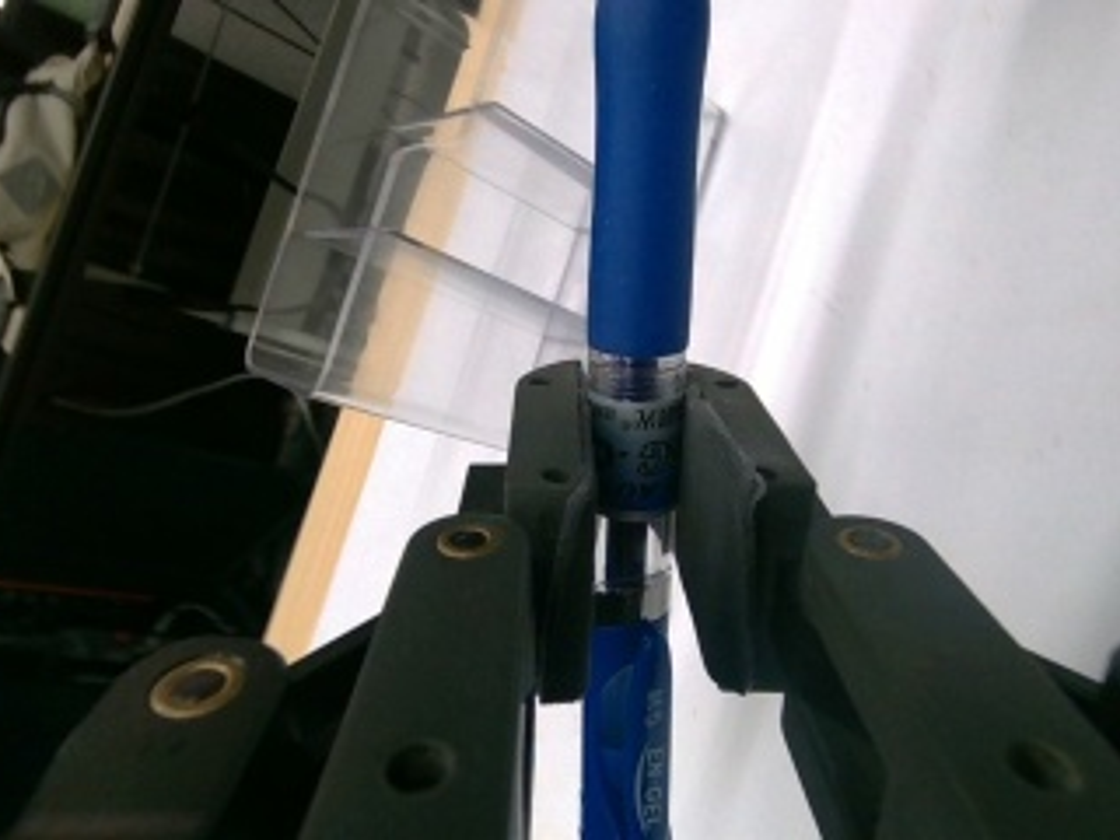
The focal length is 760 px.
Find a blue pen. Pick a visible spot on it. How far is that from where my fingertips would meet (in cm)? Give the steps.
Where the fingertips would meet: pixel (646, 433), depth ≈ 11.2 cm
Blue pen: pixel (621, 320), depth ≈ 9.3 cm
Ahead = object depth - fingertip depth = 9.3 - 11.2 = -1.9 cm
Right of the fingertips ≈ -0.5 cm
Down from the fingertips ≈ -1.4 cm
Total distance = sqrt(ahead^2 + right^2 + down^2) = sqrt((-1.9)^2 + (-0.5)^2 + (-1.4)^2) = 2.4 cm
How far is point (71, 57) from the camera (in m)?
0.936
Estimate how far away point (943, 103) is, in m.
0.193
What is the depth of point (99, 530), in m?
1.507
